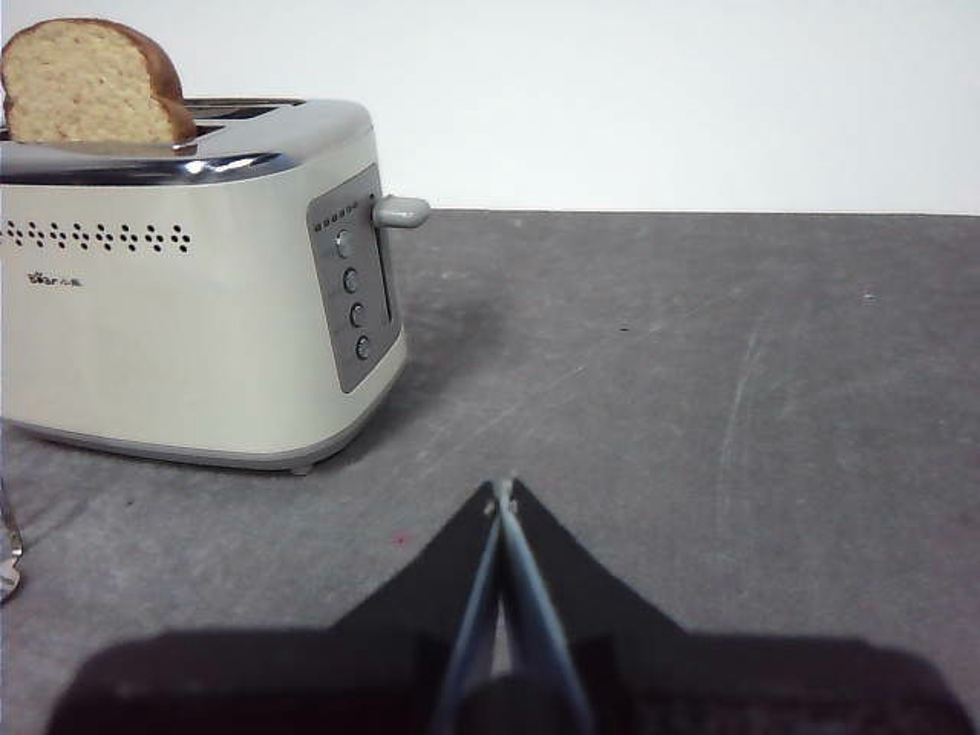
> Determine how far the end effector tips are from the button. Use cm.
27.3
